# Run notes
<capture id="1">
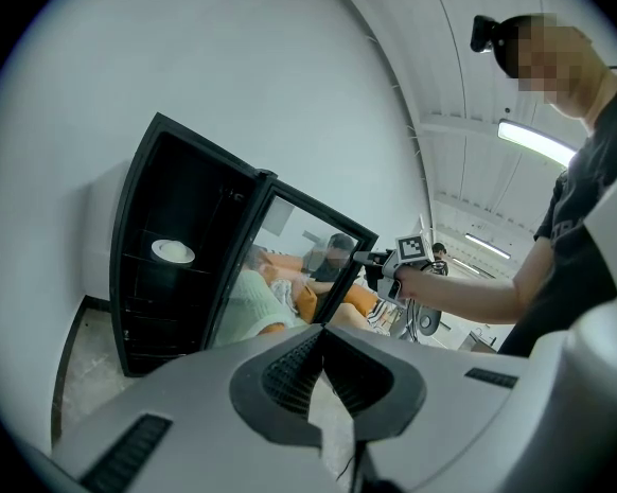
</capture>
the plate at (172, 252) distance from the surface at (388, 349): 60.8 centimeters.
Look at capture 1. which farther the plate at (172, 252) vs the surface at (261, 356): The plate at (172, 252).
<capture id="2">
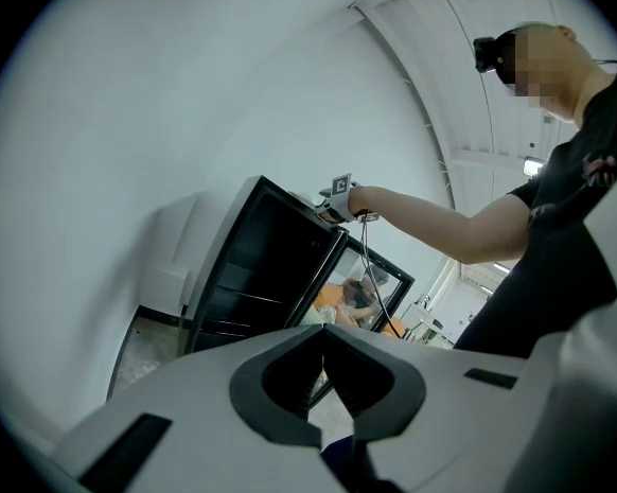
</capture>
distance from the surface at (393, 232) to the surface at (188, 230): 179.6 centimeters.
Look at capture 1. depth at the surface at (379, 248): 234.6 centimeters.
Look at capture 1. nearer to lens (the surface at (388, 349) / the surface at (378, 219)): The surface at (388, 349).
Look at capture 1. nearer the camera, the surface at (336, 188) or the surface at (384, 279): The surface at (384, 279).
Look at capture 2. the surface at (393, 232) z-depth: 160.7 centimeters.
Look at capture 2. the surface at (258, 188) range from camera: 43.0 centimeters.
